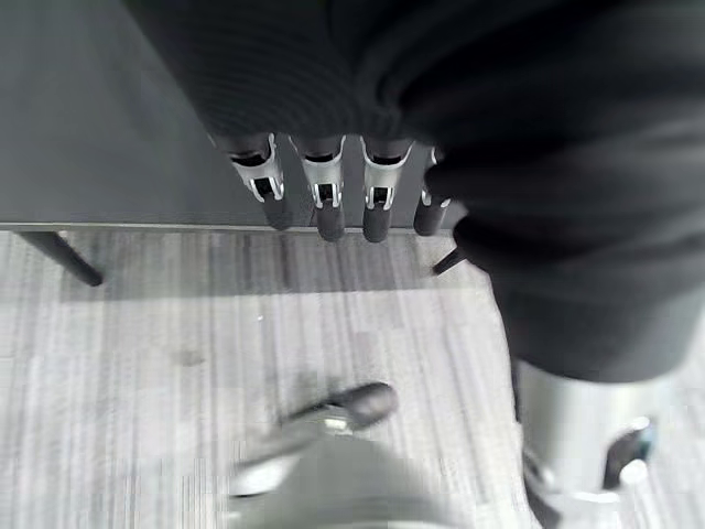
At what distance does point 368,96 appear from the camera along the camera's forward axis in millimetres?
71

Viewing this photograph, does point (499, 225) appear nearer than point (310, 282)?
Yes

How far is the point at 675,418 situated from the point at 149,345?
44.14 inches

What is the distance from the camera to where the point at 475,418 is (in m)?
0.648

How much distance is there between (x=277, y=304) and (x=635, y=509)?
32.36 inches

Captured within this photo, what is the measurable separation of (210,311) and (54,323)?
0.249 m

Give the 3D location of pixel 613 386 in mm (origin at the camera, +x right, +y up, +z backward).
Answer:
(53, -21, -73)

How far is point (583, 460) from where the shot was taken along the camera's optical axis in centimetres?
8.2

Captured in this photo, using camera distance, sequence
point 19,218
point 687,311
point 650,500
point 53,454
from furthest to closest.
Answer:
point 650,500 > point 53,454 > point 19,218 > point 687,311

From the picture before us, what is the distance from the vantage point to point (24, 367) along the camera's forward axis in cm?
55.7

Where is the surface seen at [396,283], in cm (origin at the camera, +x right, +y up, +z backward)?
(7.4, 0.1, -71.2)

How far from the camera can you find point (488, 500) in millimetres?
606

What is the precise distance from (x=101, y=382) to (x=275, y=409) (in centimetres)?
28.6

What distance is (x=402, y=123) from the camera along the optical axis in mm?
72

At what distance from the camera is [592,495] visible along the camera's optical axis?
9.0cm

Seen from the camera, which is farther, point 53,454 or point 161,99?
point 53,454

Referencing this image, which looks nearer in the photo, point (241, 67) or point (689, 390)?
point (241, 67)

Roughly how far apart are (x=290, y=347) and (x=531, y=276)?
0.601 metres

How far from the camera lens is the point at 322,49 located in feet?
0.198

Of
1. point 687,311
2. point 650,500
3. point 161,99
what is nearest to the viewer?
point 687,311

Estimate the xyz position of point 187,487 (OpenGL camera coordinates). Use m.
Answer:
(-0.266, -0.314, -0.534)

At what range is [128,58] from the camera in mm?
214

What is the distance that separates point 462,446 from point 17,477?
705 millimetres
